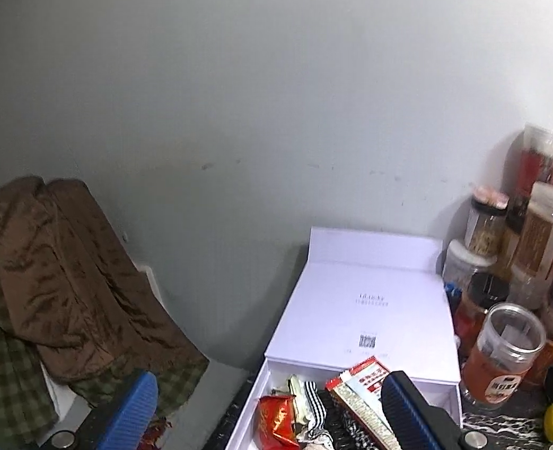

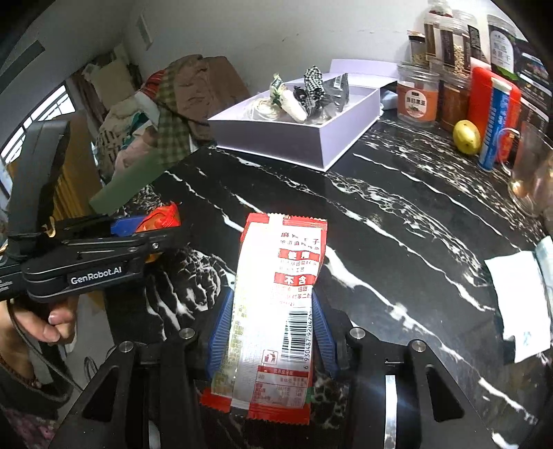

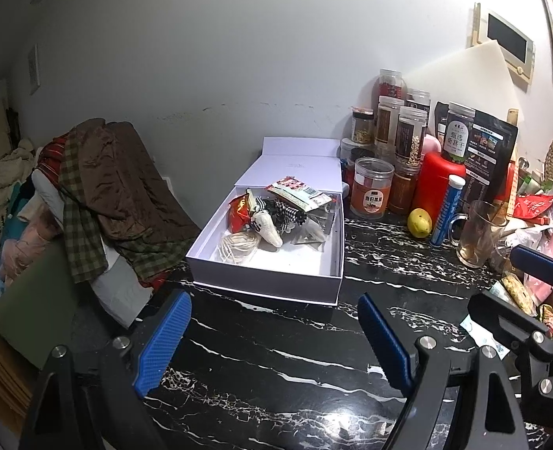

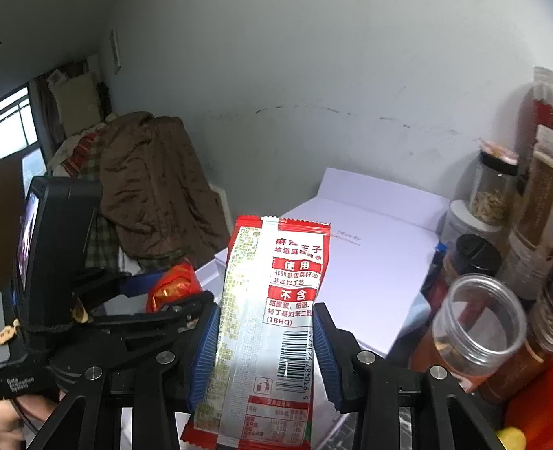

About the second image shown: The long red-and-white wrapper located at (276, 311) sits 114 millimetres from the camera.
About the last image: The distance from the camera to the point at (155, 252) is 686 millimetres.
